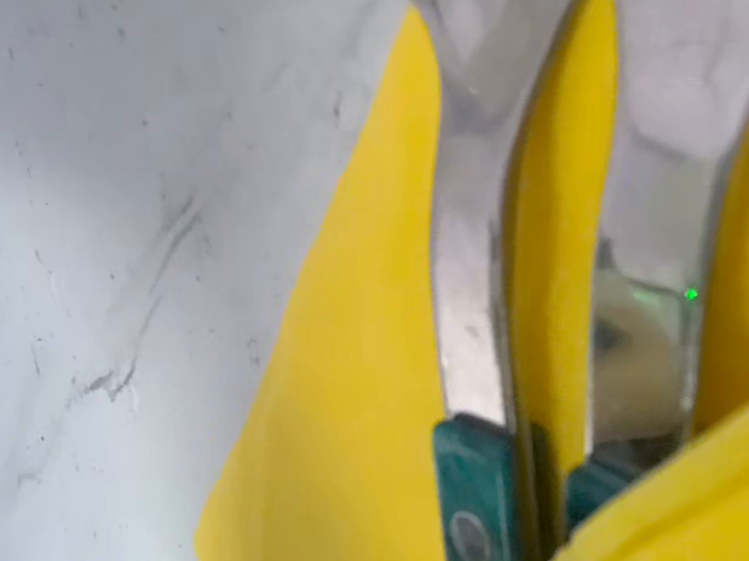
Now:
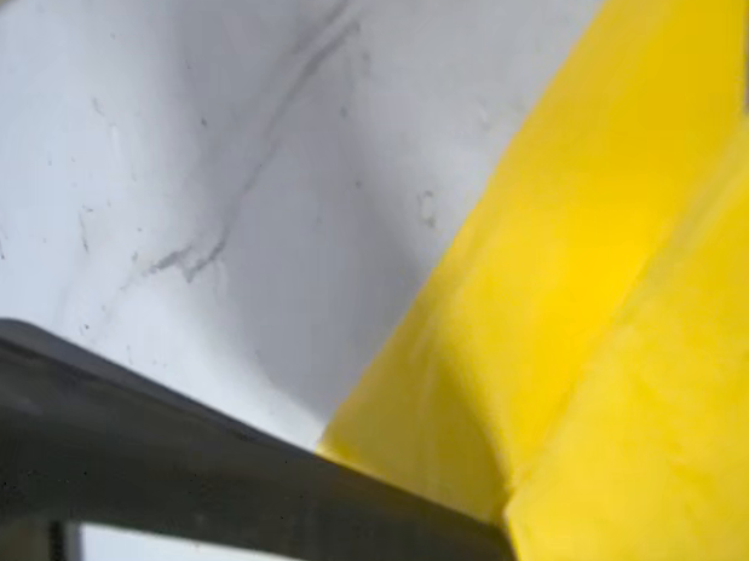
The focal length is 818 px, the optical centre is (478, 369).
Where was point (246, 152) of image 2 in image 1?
[141, 302]
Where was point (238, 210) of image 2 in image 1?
[140, 346]
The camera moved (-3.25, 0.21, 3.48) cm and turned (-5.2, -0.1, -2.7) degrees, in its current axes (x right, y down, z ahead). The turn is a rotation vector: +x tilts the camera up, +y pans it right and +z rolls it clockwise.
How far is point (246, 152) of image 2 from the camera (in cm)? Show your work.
Match in image 1: (141, 302)
Lens distortion: small, but non-square pixels can throw off triangulation
Depth by eye ≈ 14.6 cm
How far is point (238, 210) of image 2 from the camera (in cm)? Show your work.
Match in image 1: (140, 346)
Lens distortion: small, but non-square pixels can throw off triangulation
Depth by eye ≈ 15.4 cm
